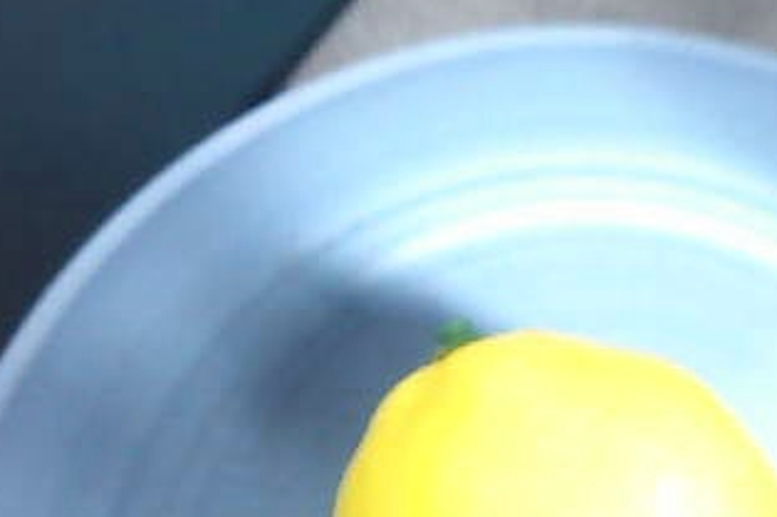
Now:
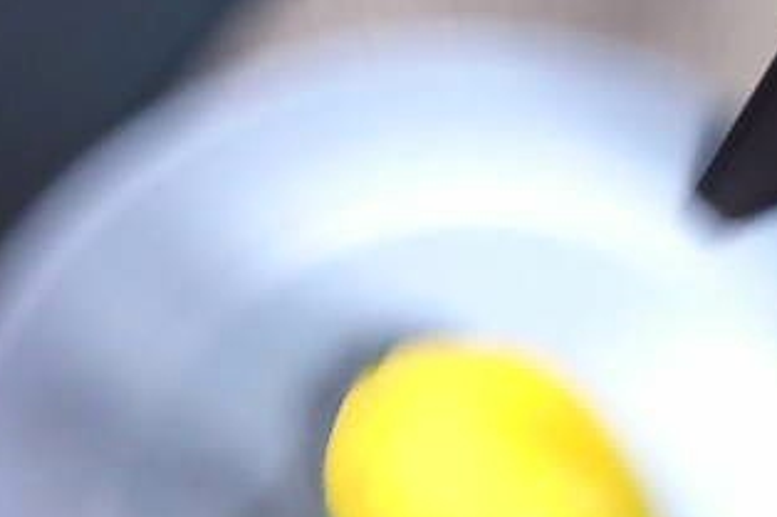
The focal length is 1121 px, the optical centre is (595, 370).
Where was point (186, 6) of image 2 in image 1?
[243, 18]
